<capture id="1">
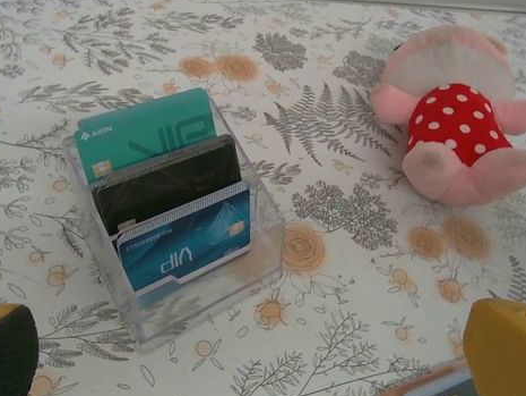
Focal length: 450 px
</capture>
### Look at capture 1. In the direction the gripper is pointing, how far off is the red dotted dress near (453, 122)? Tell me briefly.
26.2 cm along the approach axis.

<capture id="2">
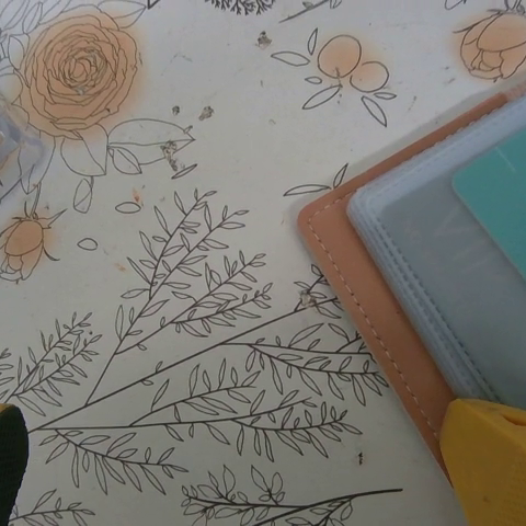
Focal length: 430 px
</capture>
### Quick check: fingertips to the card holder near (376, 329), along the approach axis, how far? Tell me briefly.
1.9 cm or so.

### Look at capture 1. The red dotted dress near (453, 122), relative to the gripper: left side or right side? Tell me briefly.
The red dotted dress near (453, 122)? right.

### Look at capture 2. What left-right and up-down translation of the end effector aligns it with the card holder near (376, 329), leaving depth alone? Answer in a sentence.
I'd say 3.5 cm to the right and 1.2 cm up.

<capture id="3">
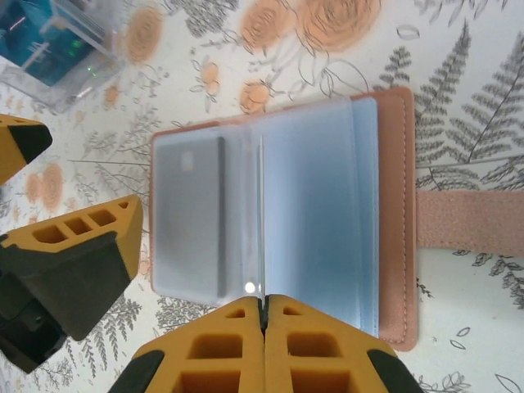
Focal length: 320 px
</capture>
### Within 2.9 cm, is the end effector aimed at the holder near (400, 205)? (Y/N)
N.

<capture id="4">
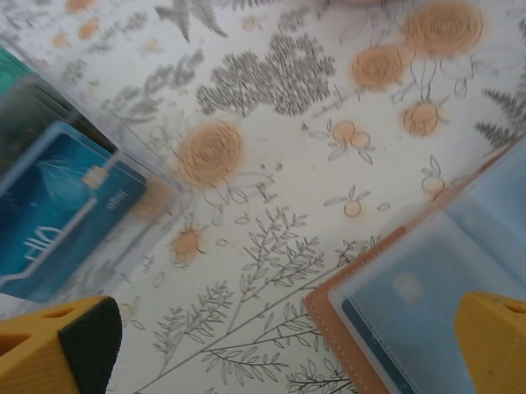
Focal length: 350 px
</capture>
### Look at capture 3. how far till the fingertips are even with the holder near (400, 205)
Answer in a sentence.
The holder near (400, 205) is 4.4 cm ahead.

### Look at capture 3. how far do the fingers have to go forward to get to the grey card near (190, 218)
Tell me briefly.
Around 8.9 cm to go.

